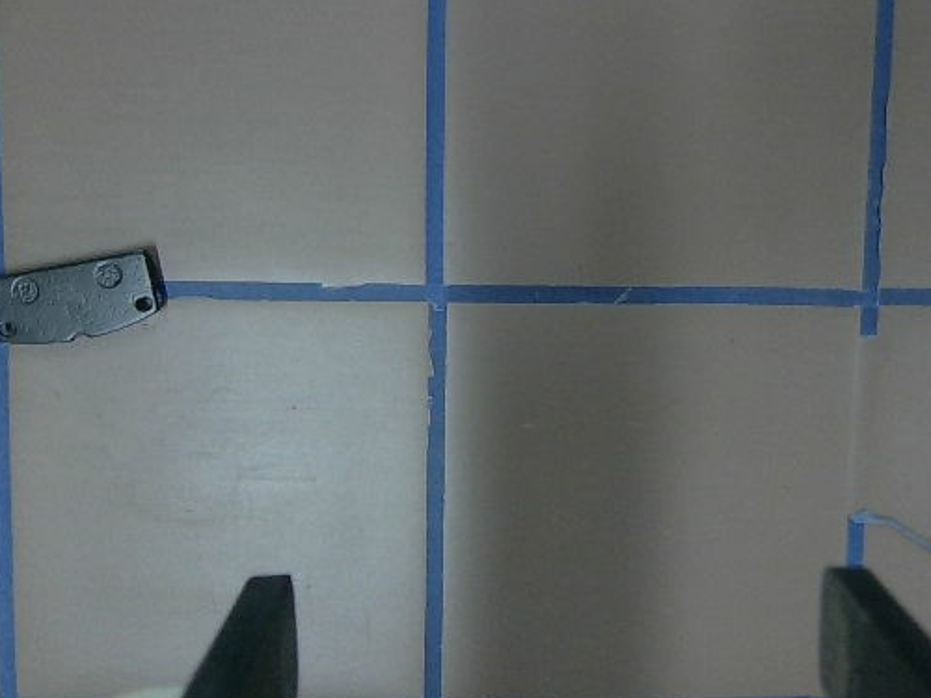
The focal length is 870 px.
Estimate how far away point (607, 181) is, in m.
0.472
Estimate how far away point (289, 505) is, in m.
0.490
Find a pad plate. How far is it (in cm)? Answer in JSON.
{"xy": [75, 296], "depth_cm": 46.1}
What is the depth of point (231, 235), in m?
0.469
